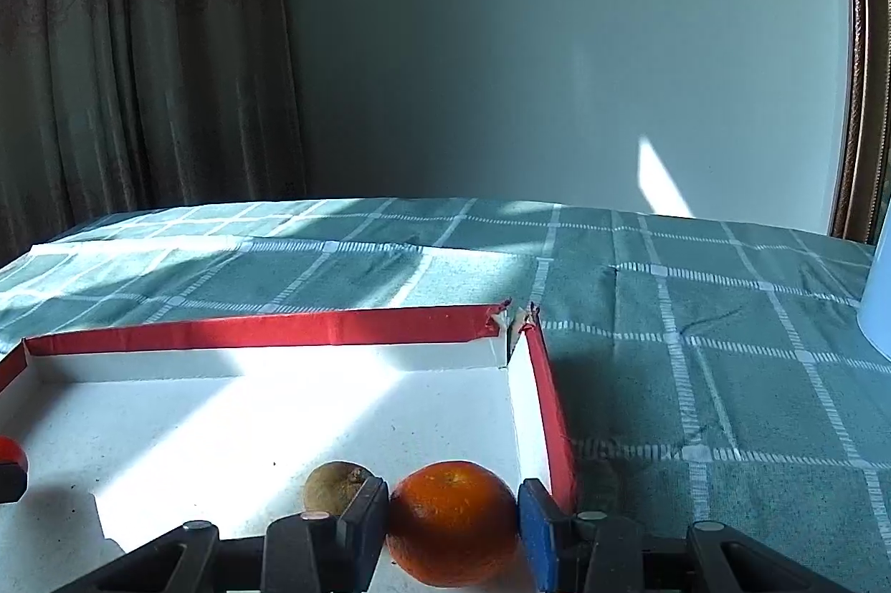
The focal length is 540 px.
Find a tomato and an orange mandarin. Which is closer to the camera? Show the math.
Tomato: at (3, 449), depth ≈ 17.8 cm
Orange mandarin: at (451, 523), depth ≈ 13.2 cm
Comparison: 13.2 < 17.8
Answer: orange mandarin
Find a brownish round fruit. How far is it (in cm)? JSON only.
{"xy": [333, 485], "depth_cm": 16.8}
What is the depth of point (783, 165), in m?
0.774
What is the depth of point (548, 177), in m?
1.034
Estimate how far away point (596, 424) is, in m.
0.244
